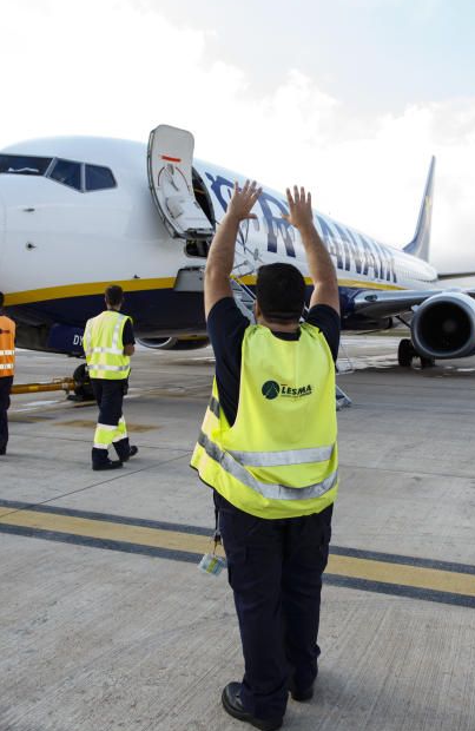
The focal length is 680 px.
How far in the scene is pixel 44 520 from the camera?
4.35 meters

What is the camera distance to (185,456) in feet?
21.0

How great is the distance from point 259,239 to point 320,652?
9.34 meters

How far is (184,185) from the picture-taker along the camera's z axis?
32.3 ft

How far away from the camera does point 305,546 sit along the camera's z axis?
2358 millimetres

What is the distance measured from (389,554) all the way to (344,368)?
549 inches

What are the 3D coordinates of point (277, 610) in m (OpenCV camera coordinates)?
(0.14, 0.83, 2.31)

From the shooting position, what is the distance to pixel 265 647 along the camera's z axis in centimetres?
227

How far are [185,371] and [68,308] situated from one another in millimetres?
8254

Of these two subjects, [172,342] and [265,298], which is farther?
[172,342]

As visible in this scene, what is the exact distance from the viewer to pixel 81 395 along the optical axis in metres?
10.3

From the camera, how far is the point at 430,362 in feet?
59.0

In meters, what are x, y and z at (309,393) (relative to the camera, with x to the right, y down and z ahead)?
(0.24, 0.09, 2.28)

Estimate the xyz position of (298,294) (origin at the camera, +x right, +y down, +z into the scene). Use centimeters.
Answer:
(21, -24, 234)

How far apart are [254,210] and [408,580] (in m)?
8.76

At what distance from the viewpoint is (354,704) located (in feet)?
7.74

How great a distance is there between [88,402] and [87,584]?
716cm

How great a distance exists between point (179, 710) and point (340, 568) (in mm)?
1520

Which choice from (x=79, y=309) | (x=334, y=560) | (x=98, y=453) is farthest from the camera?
(x=79, y=309)

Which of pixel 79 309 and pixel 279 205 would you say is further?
pixel 279 205

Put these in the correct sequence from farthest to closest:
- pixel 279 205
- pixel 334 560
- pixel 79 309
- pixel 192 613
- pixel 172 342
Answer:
1. pixel 172 342
2. pixel 279 205
3. pixel 79 309
4. pixel 334 560
5. pixel 192 613

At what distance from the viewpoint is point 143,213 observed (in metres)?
9.30
